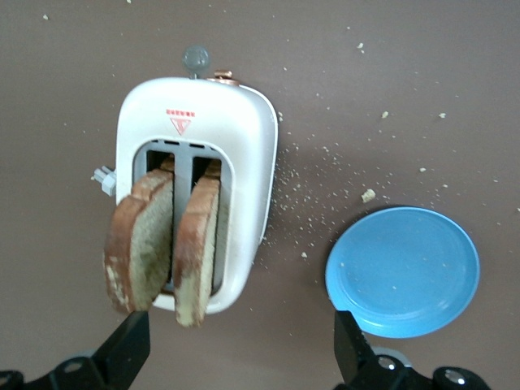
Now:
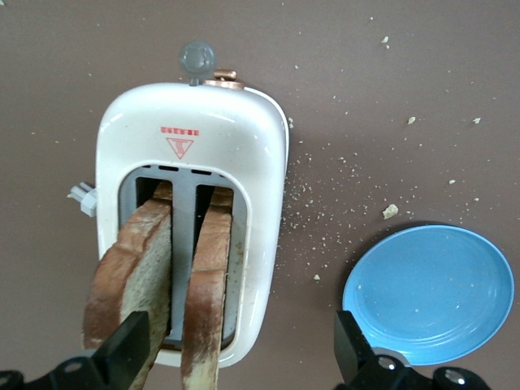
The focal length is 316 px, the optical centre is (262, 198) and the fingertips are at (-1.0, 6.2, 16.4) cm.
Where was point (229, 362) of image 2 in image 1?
[216, 309]
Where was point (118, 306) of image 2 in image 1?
[130, 235]
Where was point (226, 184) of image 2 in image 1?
[215, 155]
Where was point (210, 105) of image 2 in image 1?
[203, 93]
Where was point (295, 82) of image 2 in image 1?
[284, 82]
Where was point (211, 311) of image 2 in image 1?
[196, 238]
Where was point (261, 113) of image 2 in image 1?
[245, 101]
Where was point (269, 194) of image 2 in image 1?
[249, 163]
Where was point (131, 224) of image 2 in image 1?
[141, 182]
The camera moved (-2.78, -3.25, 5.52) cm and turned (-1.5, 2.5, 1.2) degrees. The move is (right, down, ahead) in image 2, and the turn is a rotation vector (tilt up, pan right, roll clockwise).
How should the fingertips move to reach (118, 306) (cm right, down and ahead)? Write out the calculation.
Same point in image 1: (130, 235)
Lens distortion: small
Without the rotation = (130, 235) rotated by (1.5, -2.5, -1.2) degrees = (115, 230)
Parallax in y = 230 - 306 = -76 px
Pixels from centre = 230 - 198 = 32 px
Depth = (focal length × move down - pixels from centre × move ahead) / parallax = (316 × (-3.25) - 32 × 5.52) / (-76) = (-1027 - 176.64) / (-76) = -1203.64 / (-76) = 15.8 cm
Right of the camera = (x - centre x) × depth / focal length = (118 - 262) × 15.8 / 316 = -7.2 cm
Down from the camera = (y - centre y) × depth / focal length = (306 - 198) × 15.8 / 316 = 5.4 cm
Offset = (right, down, depth) - fingertips = (-7.2, 5.4, 15.8) - (-1.0, 6.2, 16.4) = (-6.2, -0.8, -0.6) cm
Between the fingers? no
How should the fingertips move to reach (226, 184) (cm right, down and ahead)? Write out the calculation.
Same point in image 1: (215, 155)
Lens distortion: small
Without the rotation = (215, 155) rotated by (1.5, -2.5, -1.2) degrees = (200, 147)
Parallax in y = 147 - 184 = -37 px
Pixels from centre = 147 - 198 = -51 px
Depth = (focal length × move down - pixels from centre × move ahead) / parallax = (316 × (-3.25) - (-51) × 5.52) / (-37) = (-1027 - (-281.52)) / (-37) = -745.48 / (-37) = 20.1 cm
Right of the camera = (x - centre x) × depth / focal length = (226 - 262) × 20.1 / 316 = -2.3 cm
Down from the camera = (y - centre y) × depth / focal length = (184 - 198) × 20.1 / 316 = -0.9 cm
Offset = (right, down, depth) - fingertips = (-2.3, -0.9, 20.1) - (-1.0, 6.2, 16.4) = (-1.3, -7.1, 3.7) cm
Between the fingers? no
